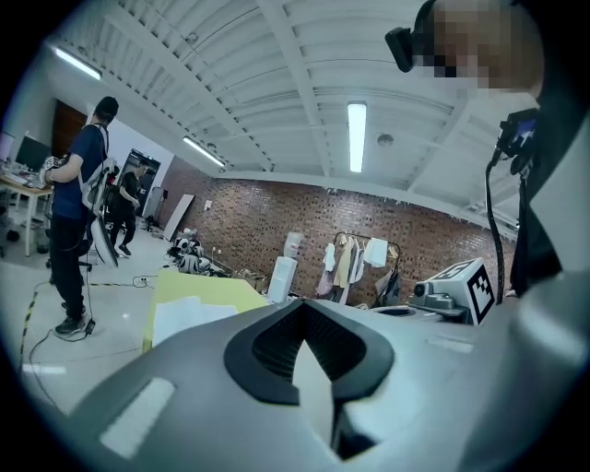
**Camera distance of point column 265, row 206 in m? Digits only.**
3.18

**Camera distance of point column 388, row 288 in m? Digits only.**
1.76

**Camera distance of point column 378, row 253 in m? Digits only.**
1.90

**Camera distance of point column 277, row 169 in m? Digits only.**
3.32

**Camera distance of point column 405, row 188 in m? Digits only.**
2.31

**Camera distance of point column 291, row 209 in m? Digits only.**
2.96

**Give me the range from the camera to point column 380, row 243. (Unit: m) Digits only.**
1.93

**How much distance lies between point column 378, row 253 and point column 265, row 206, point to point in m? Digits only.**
2.53

